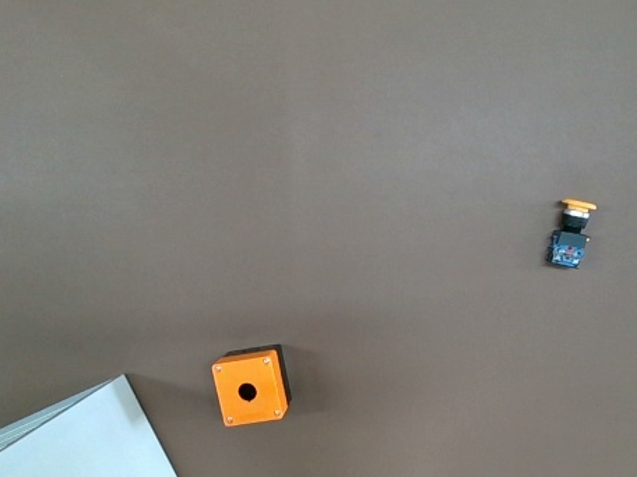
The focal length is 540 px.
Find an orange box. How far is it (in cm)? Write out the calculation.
Pixel: (250, 375)
Endpoints: (217, 391), (287, 380)
Size in the image = √((287 − 217)² + (391 − 380)²) = 71 px
True size ≈ 8.3 cm
Distance from the camera = focal length × true size / size in the image = 540 × 8.3 / 71 = 63.1 cm
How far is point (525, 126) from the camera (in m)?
0.63
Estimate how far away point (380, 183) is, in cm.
65.0
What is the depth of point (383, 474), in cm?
71.2
